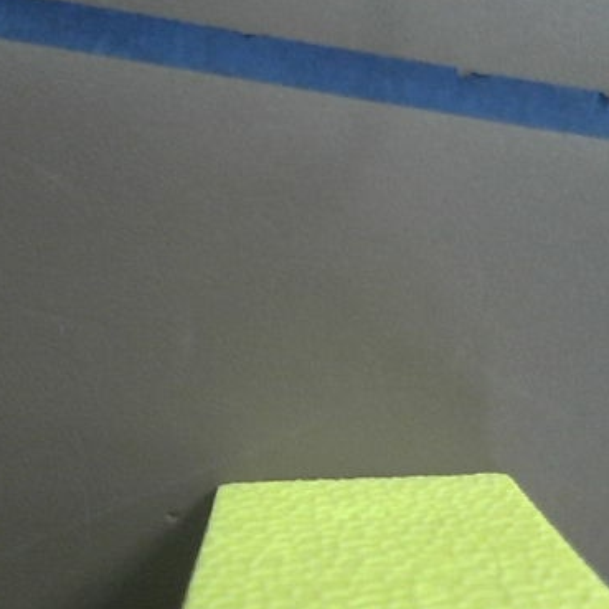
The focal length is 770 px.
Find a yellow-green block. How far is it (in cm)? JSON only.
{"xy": [396, 550], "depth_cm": 12.3}
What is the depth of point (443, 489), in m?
0.154
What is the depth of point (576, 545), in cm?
16.3
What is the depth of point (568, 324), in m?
0.163
